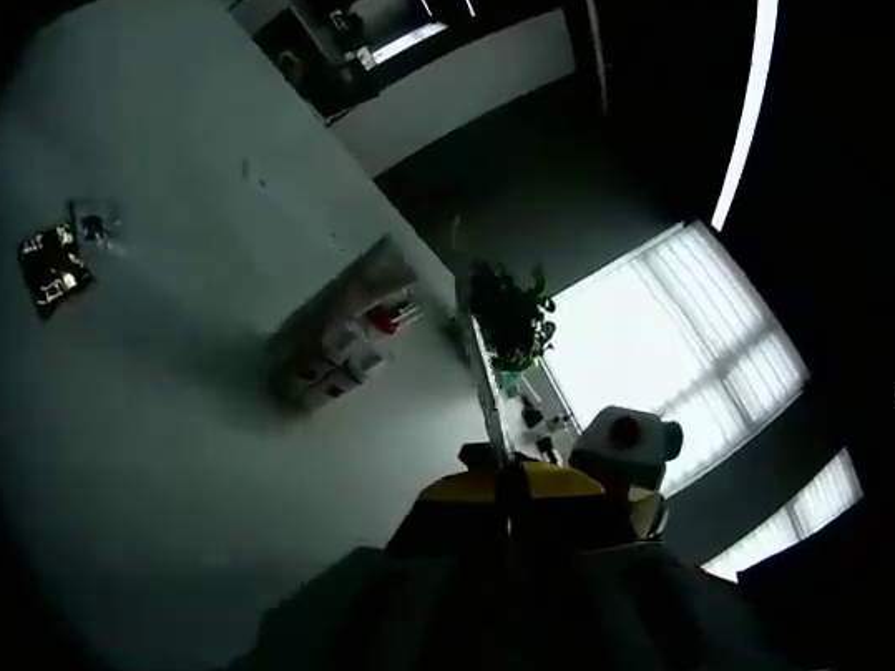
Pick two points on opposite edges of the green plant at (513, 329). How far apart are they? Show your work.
True size ≈ 33.0 cm
Endpoints: (513, 276), (513, 371)
Size in pixels = 371 - 276 = 95 px
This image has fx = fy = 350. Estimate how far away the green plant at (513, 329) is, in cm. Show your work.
Depth = focal length * true size / size in pixels = 350 * 33.0 / 95 = 121.6 cm
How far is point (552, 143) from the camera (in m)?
3.161
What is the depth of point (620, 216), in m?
2.781
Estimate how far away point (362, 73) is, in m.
1.755
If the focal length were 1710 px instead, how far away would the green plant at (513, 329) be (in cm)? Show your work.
Depth = focal length * true size / size in pixels = 1710 * 33.0 / 95 = 594.0 cm
